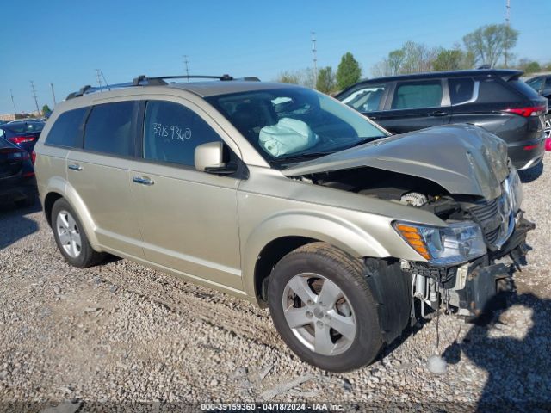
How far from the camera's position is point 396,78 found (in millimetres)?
7328

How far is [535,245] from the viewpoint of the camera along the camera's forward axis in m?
4.54

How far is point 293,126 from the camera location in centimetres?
352

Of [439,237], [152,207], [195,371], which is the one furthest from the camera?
[152,207]

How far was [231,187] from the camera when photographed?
3102mm

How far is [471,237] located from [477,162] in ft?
1.71

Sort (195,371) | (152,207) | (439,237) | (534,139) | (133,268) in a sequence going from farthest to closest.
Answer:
(534,139) > (133,268) > (152,207) > (195,371) > (439,237)

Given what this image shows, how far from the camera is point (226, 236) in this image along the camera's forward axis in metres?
3.19

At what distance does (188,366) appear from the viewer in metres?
3.07

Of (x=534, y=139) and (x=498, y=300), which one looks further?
(x=534, y=139)

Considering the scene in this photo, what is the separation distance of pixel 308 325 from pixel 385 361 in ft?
1.77

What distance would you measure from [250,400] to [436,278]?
4.27 ft

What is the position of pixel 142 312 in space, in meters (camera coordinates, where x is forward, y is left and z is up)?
(3.86, 1.14, -0.91)

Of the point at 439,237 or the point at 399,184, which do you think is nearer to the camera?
the point at 439,237

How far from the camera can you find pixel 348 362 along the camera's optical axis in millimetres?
2730

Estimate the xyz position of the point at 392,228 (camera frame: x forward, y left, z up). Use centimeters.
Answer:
(244, -63, -12)

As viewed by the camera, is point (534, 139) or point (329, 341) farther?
point (534, 139)

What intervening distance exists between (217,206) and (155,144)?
945mm

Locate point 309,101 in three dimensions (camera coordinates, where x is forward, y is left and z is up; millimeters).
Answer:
(3988, -301, 926)

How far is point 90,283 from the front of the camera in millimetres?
4543

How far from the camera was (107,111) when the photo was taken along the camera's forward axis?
168 inches

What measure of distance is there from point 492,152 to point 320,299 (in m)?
1.56

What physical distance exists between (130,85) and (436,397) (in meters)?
3.68
